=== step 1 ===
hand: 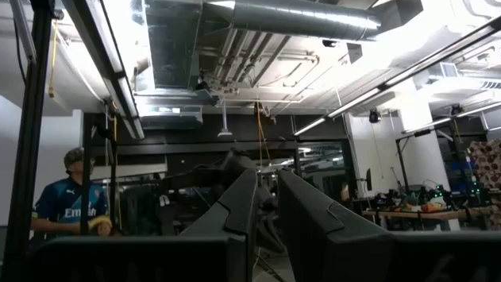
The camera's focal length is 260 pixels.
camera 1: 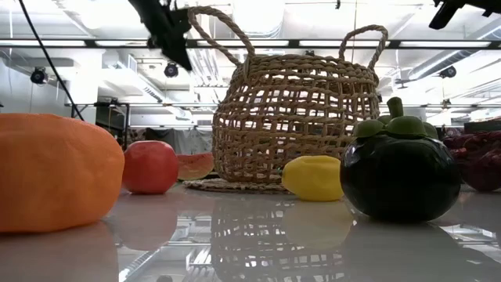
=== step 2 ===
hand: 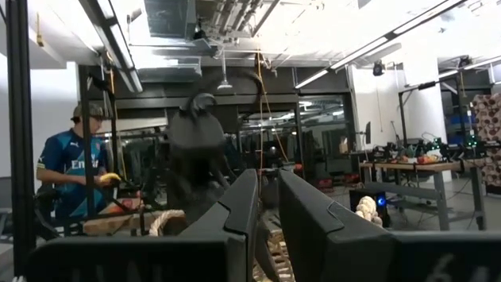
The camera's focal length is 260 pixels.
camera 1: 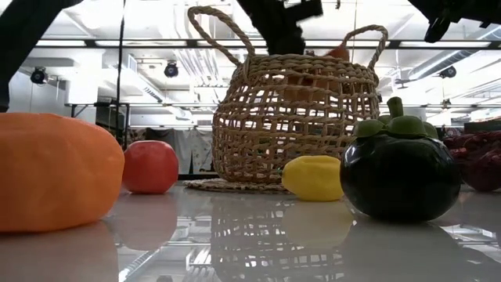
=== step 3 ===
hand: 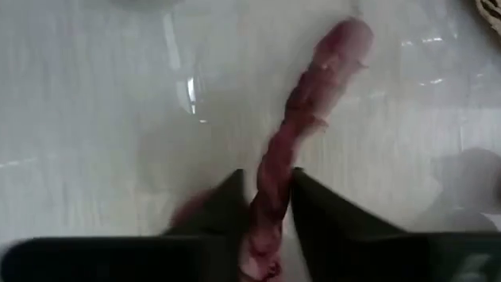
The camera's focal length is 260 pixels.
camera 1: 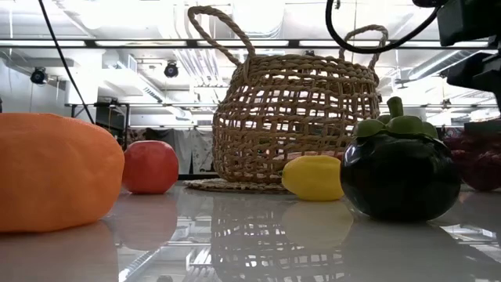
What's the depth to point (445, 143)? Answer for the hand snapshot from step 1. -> About 4.54 metres.
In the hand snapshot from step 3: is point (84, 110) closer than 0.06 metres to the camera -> No.
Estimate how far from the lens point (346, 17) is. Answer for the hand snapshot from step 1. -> About 2.25 metres.
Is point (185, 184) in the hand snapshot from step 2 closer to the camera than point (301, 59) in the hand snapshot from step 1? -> Yes.
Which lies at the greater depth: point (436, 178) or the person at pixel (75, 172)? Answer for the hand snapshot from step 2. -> Point (436, 178).
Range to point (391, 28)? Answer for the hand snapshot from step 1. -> About 2.39 metres.
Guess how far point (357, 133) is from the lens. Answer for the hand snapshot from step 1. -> About 5.16 metres.
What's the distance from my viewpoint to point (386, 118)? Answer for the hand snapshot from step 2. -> About 4.92 metres.
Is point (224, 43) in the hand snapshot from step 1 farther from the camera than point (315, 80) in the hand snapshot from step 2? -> No.
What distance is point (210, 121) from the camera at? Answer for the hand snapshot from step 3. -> About 0.15 metres.
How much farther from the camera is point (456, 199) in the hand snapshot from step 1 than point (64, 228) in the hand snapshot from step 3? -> 2.95 metres.
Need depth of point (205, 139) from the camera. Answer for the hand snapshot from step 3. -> About 0.15 metres.
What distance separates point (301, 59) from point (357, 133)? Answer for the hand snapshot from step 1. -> About 2.36 metres.
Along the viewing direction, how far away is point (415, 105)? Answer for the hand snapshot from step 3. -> About 0.16 metres.
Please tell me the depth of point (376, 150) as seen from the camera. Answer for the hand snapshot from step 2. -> About 4.00 metres.
